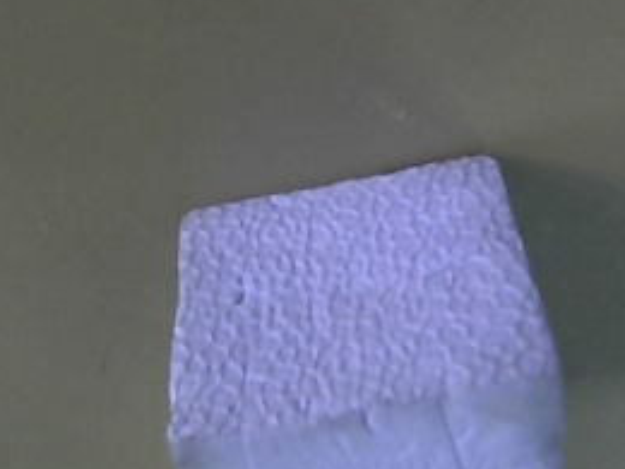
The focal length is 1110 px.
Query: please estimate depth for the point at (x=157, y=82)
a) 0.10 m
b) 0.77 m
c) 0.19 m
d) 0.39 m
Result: c)
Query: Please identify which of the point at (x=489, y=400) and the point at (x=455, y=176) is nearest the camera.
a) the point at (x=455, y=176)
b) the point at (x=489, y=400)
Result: b)
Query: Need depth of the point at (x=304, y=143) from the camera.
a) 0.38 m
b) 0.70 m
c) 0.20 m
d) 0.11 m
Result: c)
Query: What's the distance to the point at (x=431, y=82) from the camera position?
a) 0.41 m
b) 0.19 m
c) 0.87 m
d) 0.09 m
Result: b)
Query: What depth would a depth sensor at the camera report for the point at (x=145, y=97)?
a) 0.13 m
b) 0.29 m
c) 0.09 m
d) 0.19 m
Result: d)
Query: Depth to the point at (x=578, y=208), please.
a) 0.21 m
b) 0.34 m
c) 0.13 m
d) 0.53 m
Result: a)
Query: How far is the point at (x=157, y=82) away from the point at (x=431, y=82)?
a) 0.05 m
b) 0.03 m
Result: a)
